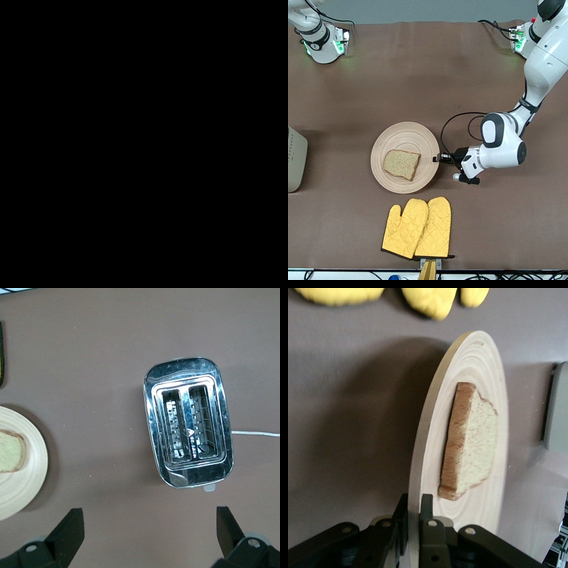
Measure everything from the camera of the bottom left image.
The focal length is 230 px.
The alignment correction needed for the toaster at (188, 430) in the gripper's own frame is 57 millimeters to the right and 25 millimeters up.
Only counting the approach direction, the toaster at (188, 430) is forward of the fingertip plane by 268 millimeters.
